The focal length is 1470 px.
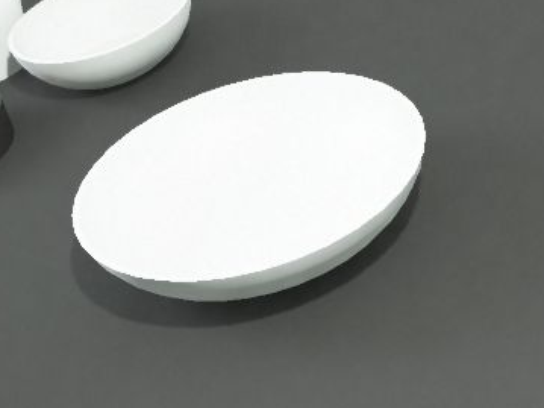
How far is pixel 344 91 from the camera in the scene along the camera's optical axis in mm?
757

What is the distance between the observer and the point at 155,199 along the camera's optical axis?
756 millimetres

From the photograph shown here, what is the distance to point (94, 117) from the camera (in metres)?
0.880

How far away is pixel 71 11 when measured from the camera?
3.144 feet

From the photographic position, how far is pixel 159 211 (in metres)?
0.752

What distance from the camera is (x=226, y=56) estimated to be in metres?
0.901

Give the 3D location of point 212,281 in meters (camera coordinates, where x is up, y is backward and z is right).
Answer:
(-0.033, -0.639, -0.026)

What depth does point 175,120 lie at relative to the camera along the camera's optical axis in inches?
30.50

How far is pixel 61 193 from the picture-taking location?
816 millimetres

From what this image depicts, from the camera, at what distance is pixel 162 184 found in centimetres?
76.3
